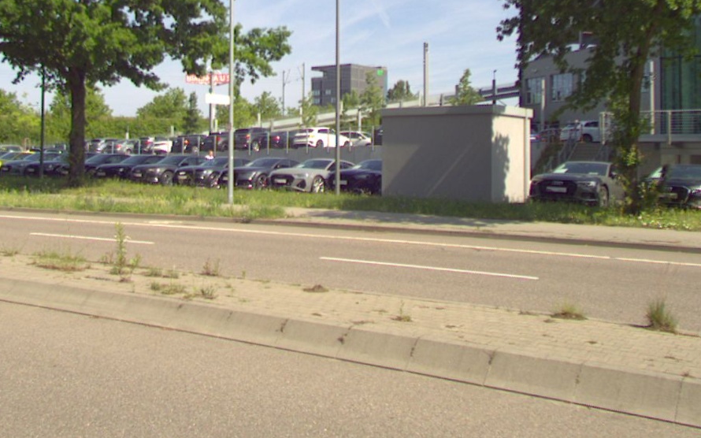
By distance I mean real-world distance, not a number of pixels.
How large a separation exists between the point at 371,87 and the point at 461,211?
3863 centimetres

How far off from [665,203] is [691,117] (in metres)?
16.8

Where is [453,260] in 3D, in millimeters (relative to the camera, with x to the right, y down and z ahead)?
(1394, 540, 11412)

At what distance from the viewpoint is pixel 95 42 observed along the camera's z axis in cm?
2316

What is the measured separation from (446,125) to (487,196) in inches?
89.4

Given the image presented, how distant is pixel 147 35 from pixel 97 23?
767 cm

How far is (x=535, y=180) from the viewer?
22.2m

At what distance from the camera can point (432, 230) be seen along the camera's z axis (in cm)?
1655

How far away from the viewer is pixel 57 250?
11190 mm

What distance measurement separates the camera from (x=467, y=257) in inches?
471

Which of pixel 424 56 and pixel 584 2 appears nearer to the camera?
pixel 584 2

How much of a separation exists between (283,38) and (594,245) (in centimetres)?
1839

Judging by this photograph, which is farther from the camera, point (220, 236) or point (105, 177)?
point (105, 177)

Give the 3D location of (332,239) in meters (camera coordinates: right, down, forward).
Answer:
(-0.35, 0.35, 14.82)

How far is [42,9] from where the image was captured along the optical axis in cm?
2300

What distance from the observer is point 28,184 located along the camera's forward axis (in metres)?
32.8

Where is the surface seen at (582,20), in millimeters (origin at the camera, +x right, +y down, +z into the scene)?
(4497, -3788, 15766)

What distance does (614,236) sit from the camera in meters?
15.3

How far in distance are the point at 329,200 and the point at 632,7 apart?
957cm

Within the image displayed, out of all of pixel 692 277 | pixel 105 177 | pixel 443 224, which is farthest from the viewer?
pixel 105 177

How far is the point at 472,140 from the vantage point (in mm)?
22550

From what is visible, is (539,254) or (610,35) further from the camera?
(610,35)

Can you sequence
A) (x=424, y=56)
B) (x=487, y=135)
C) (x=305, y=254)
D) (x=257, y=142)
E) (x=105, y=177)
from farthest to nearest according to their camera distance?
(x=424, y=56) → (x=257, y=142) → (x=105, y=177) → (x=487, y=135) → (x=305, y=254)
